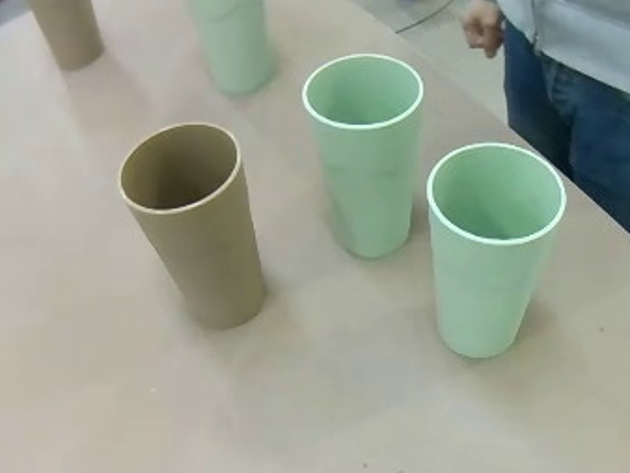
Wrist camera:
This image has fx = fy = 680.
Operator: From where this photo was taken, how far away is point (x=608, y=306)? Give it in m. Format: JSON
Robot: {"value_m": 0.524}
Operator: what depth is point (x=511, y=472) at
Give it in m. Format: JSON
Robot: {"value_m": 0.447}
Operator: how far away is point (x=120, y=304) from the camera in this shot
Give it in m. Format: JSON
Robot: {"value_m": 0.587}
Operator: Is the distance from the camera to point (x=233, y=183) smaller than the distance from the camera to point (x=172, y=53)? Format: JSON
Robot: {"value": true}
